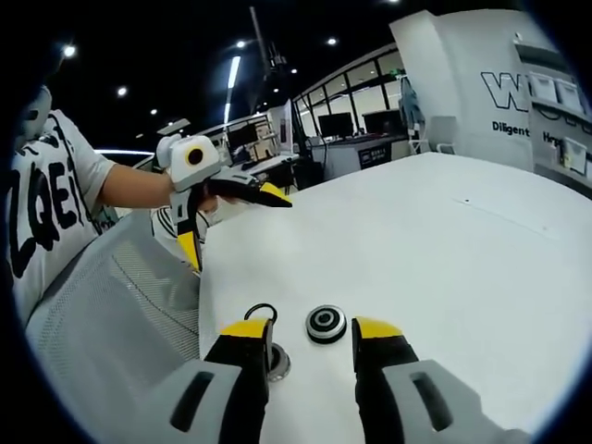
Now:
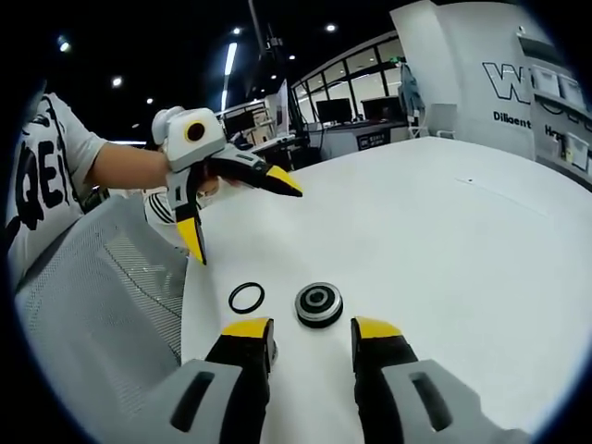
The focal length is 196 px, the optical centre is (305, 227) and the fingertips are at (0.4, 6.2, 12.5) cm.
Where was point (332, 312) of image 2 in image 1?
[338, 330]
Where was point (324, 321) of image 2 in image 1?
[331, 338]
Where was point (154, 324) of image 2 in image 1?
[171, 340]
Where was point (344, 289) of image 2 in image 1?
[348, 306]
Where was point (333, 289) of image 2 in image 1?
[338, 311]
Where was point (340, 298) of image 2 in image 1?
[345, 319]
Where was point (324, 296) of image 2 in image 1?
[330, 317]
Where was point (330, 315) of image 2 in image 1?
[336, 333]
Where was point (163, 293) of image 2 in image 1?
[170, 306]
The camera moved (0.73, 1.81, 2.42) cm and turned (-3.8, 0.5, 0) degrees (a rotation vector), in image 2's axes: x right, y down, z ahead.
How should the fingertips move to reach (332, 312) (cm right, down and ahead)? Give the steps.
In image 1: (338, 330)
Lens distortion: too large to triangulate
Depth by eye ≈ 15.3 cm
Right of the camera ≈ 2.3 cm
Down from the camera ≈ 7.1 cm
From the fingertips = (right, down, depth) - fingertips = (2.3, 7.1, 15.3) - (0.4, 6.2, 12.5) = (1.9, 0.9, 2.8) cm
Is that point where the fingertips would close? no
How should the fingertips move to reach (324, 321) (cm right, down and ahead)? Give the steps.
In image 1: (331, 338)
Lens distortion: too large to triangulate
Depth by eye ≈ 15.2 cm
Right of the camera ≈ 1.7 cm
Down from the camera ≈ 7.9 cm
From the fingertips = (right, down, depth) - fingertips = (1.7, 7.9, 15.2) - (0.4, 6.2, 12.5) = (1.3, 1.7, 2.7) cm
Is that point where the fingertips would close? no
